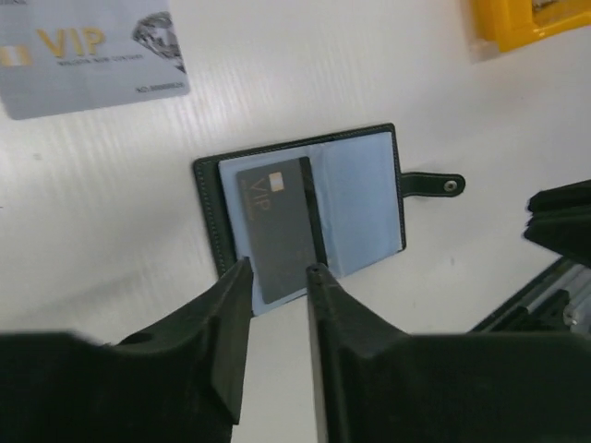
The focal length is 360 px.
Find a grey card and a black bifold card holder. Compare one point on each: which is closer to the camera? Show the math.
Grey card: at (75, 55), depth: about 17.0 cm
Black bifold card holder: at (294, 205), depth: about 23.3 cm
Depths: 17.0 < 23.3
Closer: grey card
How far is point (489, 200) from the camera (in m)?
0.369
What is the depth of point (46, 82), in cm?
16.5
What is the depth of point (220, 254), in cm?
21.5
